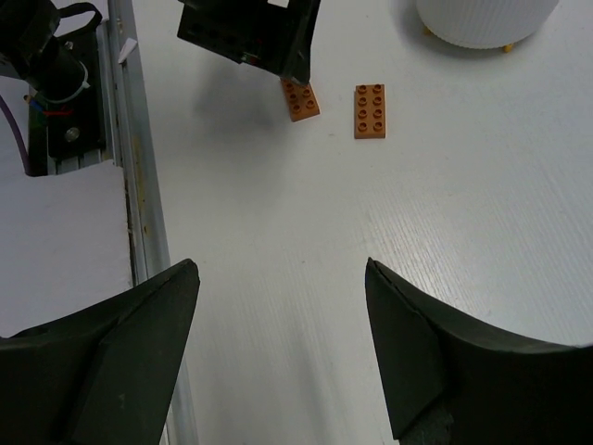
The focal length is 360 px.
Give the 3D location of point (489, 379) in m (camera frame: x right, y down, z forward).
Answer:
(0.030, 0.023, 0.055)

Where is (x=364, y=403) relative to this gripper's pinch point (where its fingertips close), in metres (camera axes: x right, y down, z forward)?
(0.065, 0.134, 0.161)

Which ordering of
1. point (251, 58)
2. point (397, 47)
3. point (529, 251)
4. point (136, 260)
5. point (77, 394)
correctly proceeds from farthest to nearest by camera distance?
point (397, 47), point (136, 260), point (529, 251), point (251, 58), point (77, 394)

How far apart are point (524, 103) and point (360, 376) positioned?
0.325 metres

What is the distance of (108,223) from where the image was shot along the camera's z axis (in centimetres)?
40.3

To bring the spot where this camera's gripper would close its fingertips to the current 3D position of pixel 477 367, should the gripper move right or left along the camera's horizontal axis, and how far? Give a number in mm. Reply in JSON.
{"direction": "right", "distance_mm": 36}

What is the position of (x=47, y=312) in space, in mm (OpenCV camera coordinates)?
(-264, 90, 380)

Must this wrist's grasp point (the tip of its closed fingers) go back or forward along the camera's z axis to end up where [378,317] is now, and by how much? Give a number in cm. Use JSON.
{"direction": "back", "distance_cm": 2.3}

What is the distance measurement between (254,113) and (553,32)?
34.5 cm

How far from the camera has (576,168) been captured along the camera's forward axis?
34.7cm

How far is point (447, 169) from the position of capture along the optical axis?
367 millimetres

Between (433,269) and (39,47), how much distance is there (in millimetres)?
463

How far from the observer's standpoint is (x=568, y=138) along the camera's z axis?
0.357 m

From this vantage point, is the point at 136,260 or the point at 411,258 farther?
the point at 136,260

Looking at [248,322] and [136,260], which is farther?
[136,260]

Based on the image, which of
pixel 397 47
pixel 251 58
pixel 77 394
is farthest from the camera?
pixel 397 47

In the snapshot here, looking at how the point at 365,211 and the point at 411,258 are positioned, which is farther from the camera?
the point at 365,211

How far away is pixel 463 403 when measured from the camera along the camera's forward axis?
0.064 meters

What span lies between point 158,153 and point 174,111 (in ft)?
0.193

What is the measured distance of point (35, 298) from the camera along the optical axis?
1.272 feet

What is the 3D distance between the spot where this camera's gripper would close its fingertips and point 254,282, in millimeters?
217

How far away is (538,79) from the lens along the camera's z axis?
0.383 metres

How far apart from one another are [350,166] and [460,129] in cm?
12.1

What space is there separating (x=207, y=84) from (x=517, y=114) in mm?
356

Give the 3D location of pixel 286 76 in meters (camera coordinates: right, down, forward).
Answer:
(-0.009, -0.129, 0.308)

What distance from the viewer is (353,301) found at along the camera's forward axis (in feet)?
1.113

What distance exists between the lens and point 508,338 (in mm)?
73
